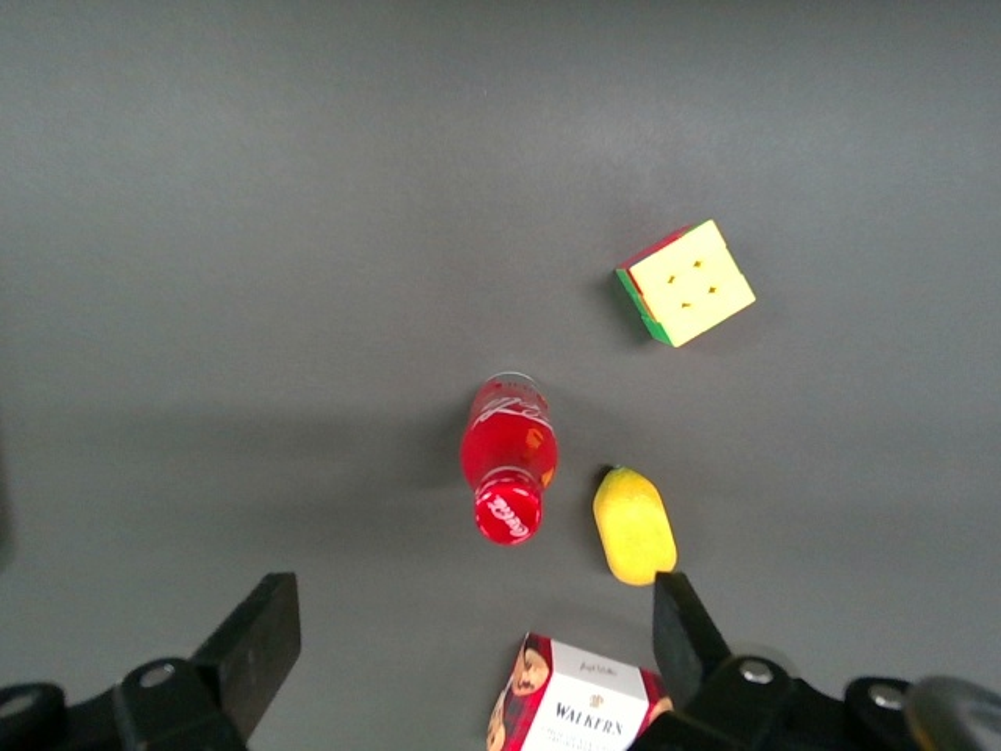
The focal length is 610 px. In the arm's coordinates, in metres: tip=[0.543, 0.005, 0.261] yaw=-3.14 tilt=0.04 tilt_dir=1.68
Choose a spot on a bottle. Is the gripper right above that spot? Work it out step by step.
Bottle: pixel (509, 441)
Where the gripper would land: (488, 435)
Offset right in the picture ≈ 0.010 m
Offset up in the picture ≈ -0.002 m
Picture right, in the arm's axes = (cos(yaw), sin(yaw)) = (cos(-3.14), sin(-3.14)) = (-1.000, -0.002)
Picture up, in the arm's axes = (-sin(yaw), cos(yaw)) = (0.002, -1.000)
Move = offset right × picture right + offset up × picture up = 0.010 × (-1.000, -0.002) + (-0.002) × (0.002, -1.000) = (-0.010, 0.002) m
New position = tip + move = (0.543, 0.005) + (-0.010, 0.002) = (0.533, 0.007) m
Distance to move = √((-0.010)² + 0.002²) = 0.010 m
Lined up (within 0.02 m)? 0.010 < 0.02, so yes
